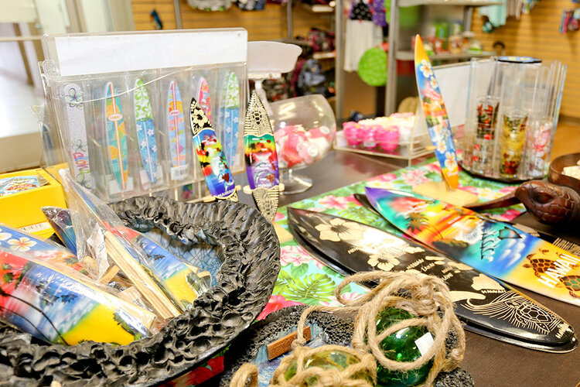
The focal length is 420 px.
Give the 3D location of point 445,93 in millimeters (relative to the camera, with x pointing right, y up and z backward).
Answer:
(555, 358, -1519)

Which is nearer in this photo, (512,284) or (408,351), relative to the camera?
(408,351)

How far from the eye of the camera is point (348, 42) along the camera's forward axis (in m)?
4.44

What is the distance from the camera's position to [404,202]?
3.62 ft

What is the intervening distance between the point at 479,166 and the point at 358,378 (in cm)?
113

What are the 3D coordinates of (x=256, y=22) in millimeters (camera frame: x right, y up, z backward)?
(-359, 1829, -4535)

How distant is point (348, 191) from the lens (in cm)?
129

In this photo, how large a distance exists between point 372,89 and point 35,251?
4.87 m

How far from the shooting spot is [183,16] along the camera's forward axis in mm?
4043

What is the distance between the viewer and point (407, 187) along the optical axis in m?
1.31

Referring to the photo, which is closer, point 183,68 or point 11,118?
point 183,68

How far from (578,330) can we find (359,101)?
4548 millimetres

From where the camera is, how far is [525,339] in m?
0.67

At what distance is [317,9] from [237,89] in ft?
12.3

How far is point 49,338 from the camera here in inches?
19.7

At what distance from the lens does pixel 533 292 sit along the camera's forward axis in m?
0.80

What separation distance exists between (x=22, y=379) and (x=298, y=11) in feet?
16.2

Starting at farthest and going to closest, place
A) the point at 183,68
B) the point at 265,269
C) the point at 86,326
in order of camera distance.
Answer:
the point at 183,68, the point at 265,269, the point at 86,326

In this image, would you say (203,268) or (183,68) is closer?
(203,268)

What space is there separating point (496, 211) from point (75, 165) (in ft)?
3.50

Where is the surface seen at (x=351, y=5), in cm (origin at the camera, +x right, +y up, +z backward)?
(60, 184, -416)

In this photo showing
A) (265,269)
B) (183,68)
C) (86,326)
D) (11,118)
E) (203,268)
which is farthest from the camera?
(11,118)

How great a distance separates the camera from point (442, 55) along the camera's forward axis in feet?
11.9
